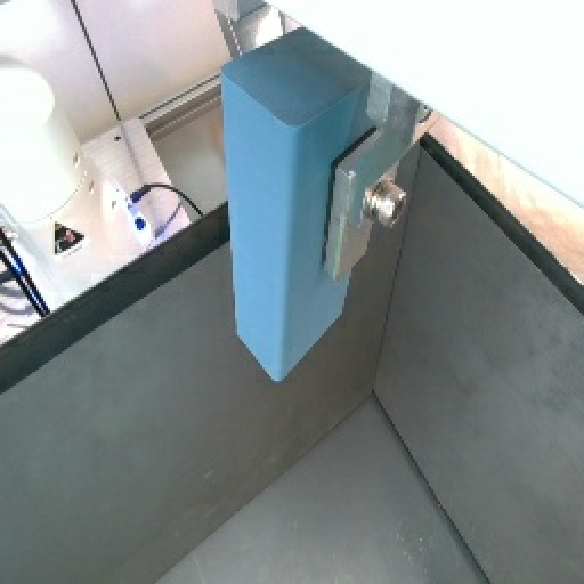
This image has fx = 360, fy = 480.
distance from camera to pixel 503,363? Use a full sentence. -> Pixel 503,363 is at a depth of 357 mm.
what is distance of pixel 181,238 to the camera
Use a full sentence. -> Pixel 181,238 sits 382 mm from the camera.
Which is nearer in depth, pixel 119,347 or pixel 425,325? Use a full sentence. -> Looking at pixel 119,347 and pixel 425,325, what sits nearer the lens is pixel 119,347.
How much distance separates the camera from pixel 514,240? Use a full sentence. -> From where the picture was taken, pixel 514,240 is about 358 mm away.
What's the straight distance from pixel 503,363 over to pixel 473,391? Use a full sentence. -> distance from pixel 503,363 to pixel 473,391 is roughly 36 mm
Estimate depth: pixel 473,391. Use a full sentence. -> The distance between the camera and pixel 473,391 comes out to 373 mm.
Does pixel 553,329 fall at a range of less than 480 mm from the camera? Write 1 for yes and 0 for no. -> 1
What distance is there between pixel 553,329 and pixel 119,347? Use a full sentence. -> The 3D distance between pixel 553,329 and pixel 119,347 comes to 404 mm.
